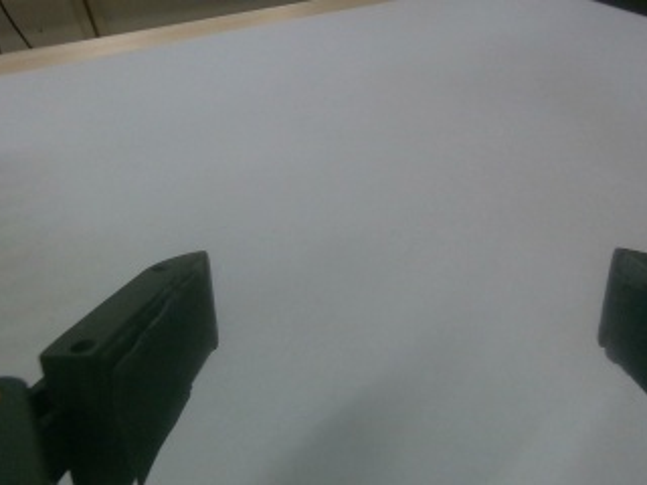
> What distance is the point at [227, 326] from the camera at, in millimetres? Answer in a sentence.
In this image, the depth of the point at [227, 326] is roughly 173 millimetres.
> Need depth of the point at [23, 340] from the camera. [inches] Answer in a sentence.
Along the camera's viewing axis, the point at [23, 340] is 6.7 inches out.
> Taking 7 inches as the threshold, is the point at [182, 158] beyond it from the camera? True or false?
True
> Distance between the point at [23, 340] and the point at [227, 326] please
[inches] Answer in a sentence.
The Euclidean distance from the point at [23, 340] to the point at [227, 326] measures 2.9 inches.
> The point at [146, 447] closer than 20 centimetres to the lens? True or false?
True
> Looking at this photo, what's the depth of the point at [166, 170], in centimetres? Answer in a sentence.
The distance between the lens and the point at [166, 170] is 24.6 centimetres.
